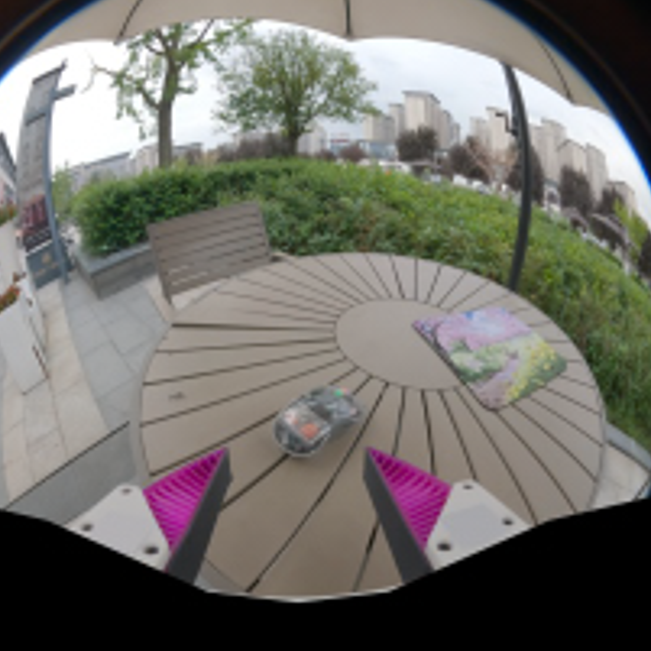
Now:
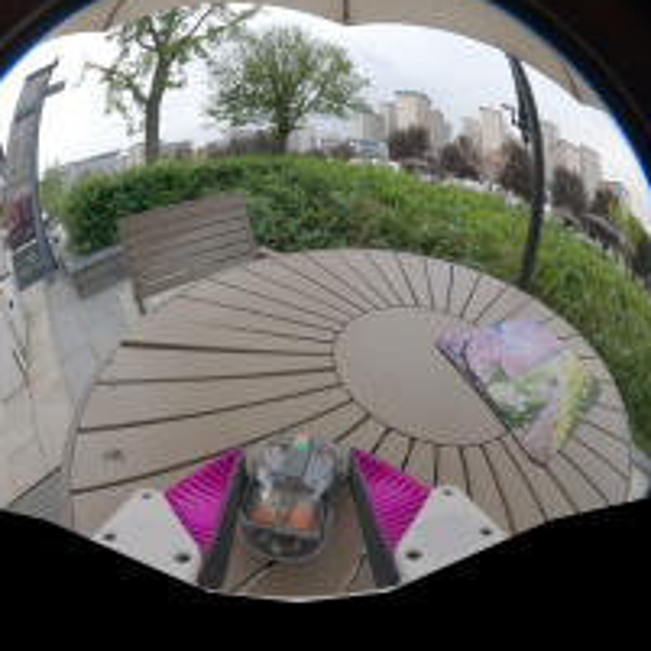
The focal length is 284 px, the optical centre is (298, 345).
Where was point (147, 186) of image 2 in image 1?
[163, 189]
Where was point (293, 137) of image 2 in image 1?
[302, 140]
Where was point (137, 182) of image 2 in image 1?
[153, 186]
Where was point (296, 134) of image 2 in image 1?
[306, 137]
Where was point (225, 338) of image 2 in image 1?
[255, 320]
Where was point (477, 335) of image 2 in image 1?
[449, 319]
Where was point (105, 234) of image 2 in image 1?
[121, 237]
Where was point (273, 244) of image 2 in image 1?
[286, 247]
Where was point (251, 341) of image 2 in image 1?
[274, 322]
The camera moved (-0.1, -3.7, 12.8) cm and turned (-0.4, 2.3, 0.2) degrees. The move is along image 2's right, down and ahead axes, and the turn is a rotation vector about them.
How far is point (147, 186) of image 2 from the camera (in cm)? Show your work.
Match in image 1: (163, 189)
Lens distortion: too large to triangulate
Depth ≈ 257.2 cm
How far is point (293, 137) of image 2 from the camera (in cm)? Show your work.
Match in image 1: (302, 140)
Lens distortion: too large to triangulate
Depth ≈ 520.3 cm
